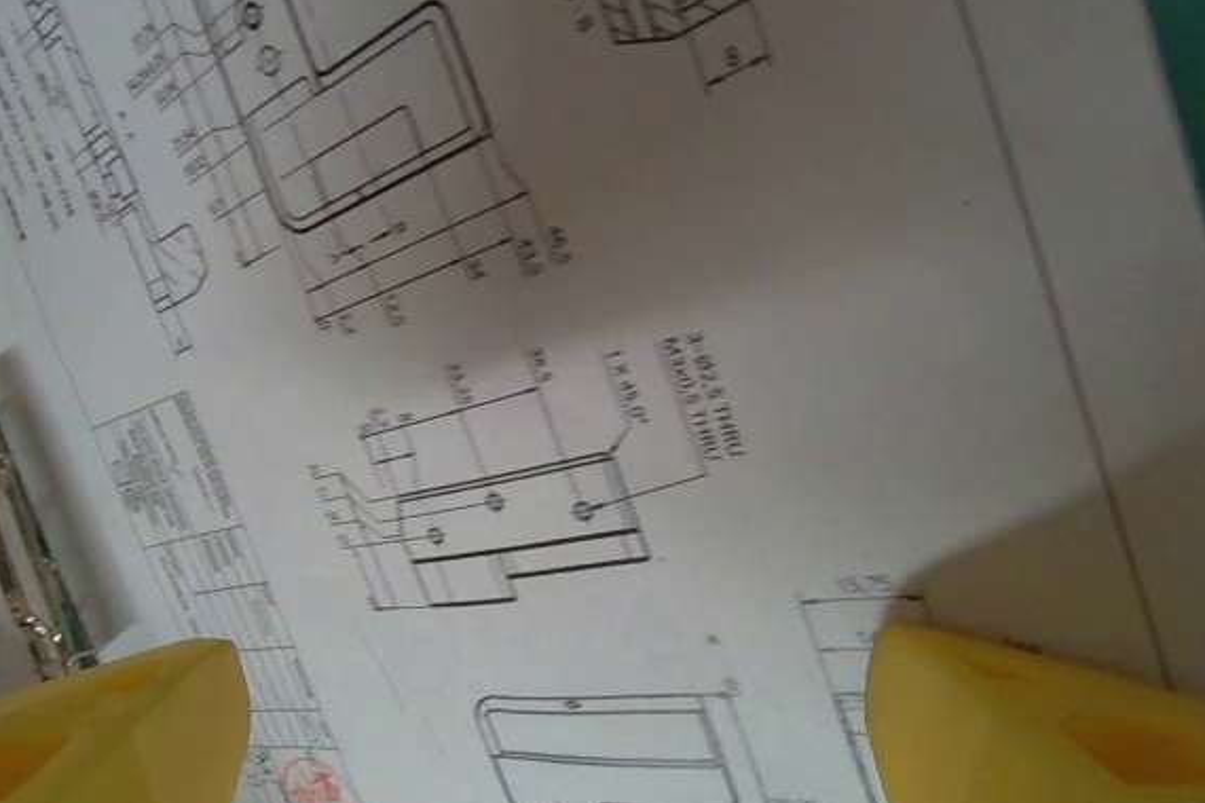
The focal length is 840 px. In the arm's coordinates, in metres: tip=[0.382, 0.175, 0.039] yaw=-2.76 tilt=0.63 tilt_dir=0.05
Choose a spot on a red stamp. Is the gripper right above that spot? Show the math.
Red stamp: pixel (311, 785)
Going straight down, the gripper lands at: (644, 592)
Gap right in the image ≈ -0.076 m
Gap up in the image ≈ -0.070 m
Image right, in the arm's axes = (cos(yaw), sin(yaw)) = (cos(-2.76), sin(-2.76)) = (-0.928, -0.372)
Image up, in the arm's axes = (-sin(yaw), cos(yaw)) = (0.372, -0.928)
Move = gap right × image right + gap up × image up = -0.076 × (-0.928, -0.372) + (-0.070) × (0.372, -0.928) = (0.044, 0.093) m
Target = tip + move = (0.382, 0.175) + (0.044, 0.093) = (0.426, 0.268) m
Distance to move = √(0.044² + 0.093²) = 0.103 m
Lined up (within 0.02 m)? 0.103 ≥ 0.02, so no
